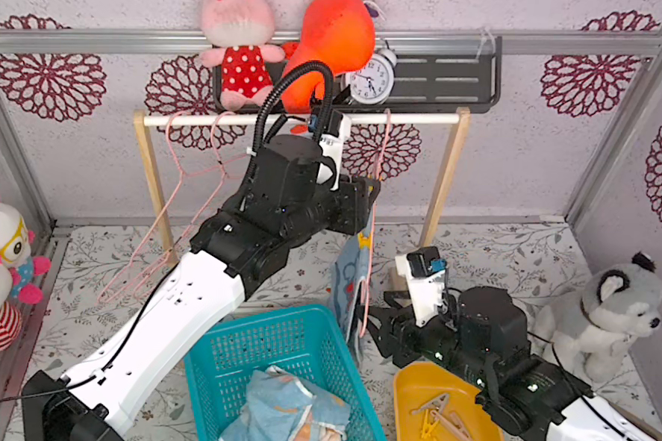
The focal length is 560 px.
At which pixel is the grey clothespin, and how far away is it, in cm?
(437, 402), 94.8 cm
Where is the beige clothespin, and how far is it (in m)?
(451, 421), 0.920 m
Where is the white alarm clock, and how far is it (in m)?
(372, 85), 0.919 m
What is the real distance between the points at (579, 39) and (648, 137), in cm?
24.5
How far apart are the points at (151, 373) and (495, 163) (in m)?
0.919
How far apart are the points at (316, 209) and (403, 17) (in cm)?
49.3
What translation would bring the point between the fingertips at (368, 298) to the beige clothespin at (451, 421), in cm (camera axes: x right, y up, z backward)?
16.2, -21.0, -15.6
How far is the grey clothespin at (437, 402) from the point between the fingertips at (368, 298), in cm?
29.9
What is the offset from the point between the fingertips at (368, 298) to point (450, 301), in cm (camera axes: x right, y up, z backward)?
9.7, -0.1, 5.4
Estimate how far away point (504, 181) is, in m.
1.208
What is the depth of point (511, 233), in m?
1.225
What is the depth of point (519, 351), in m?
0.586
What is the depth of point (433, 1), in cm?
91.7
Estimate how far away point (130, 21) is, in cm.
93.3
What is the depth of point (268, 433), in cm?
84.5
